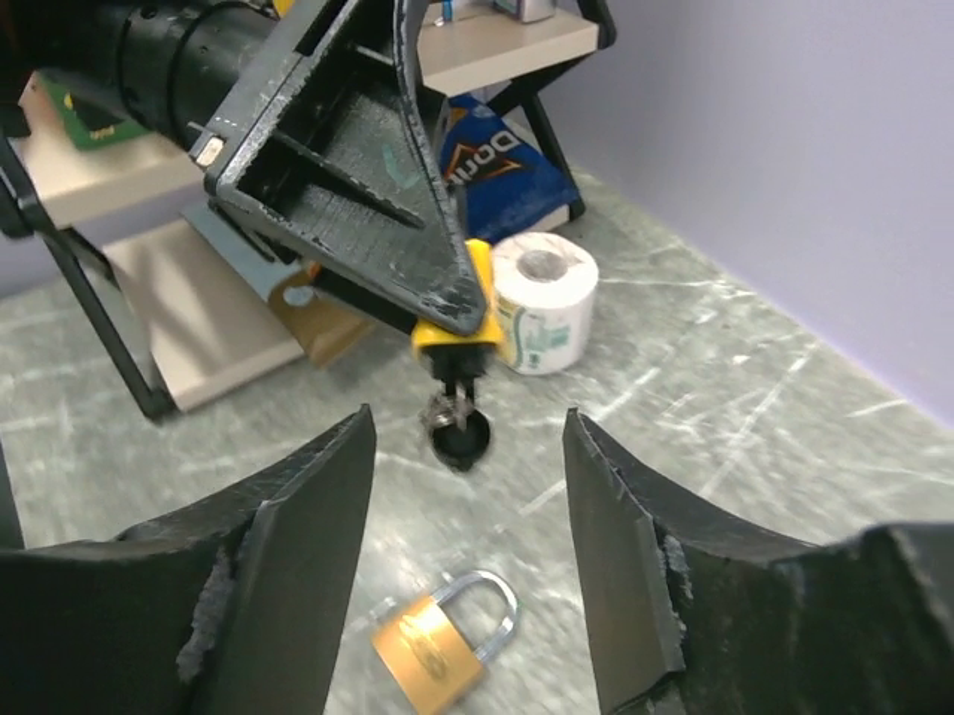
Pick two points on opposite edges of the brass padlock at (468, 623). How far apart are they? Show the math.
Physical span ≈ 10.1 cm
Endpoints: (397, 682), (512, 589)
Span in the image = sqrt((512 - 397)^2 + (682 - 589)^2) = 148 px
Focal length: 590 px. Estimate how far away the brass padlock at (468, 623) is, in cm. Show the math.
Distance from the camera = focal length * physical span / span in the image = 590 * 10.1 / 148 = 40.3 cm
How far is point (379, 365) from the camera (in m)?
0.571
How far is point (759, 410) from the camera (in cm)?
54.8
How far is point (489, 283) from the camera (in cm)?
18.5
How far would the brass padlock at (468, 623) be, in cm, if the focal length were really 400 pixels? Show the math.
Distance from the camera = focal length * physical span / span in the image = 400 * 10.1 / 148 = 27.3 cm
